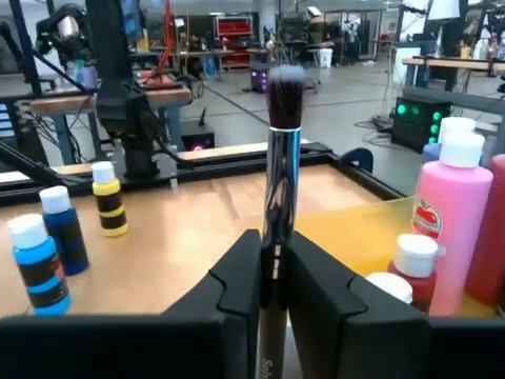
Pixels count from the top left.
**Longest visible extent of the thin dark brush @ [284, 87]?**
1.4 cm

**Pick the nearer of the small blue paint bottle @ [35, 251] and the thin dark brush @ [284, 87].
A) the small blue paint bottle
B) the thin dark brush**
B

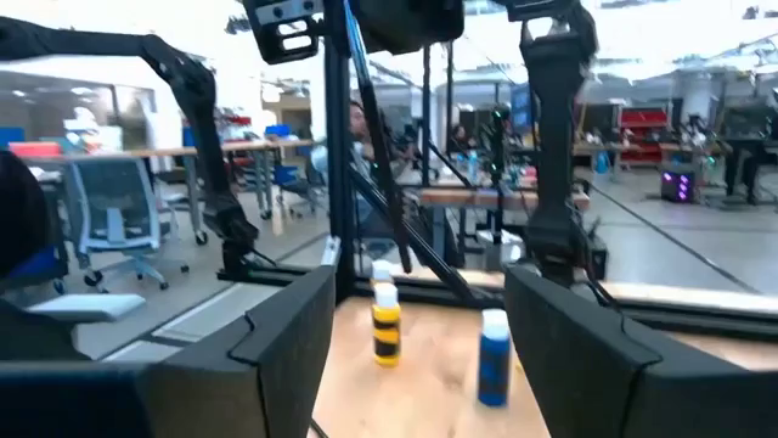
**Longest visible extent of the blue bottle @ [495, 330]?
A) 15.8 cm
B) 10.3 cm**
B

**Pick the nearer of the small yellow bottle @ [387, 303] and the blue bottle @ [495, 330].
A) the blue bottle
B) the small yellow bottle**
A

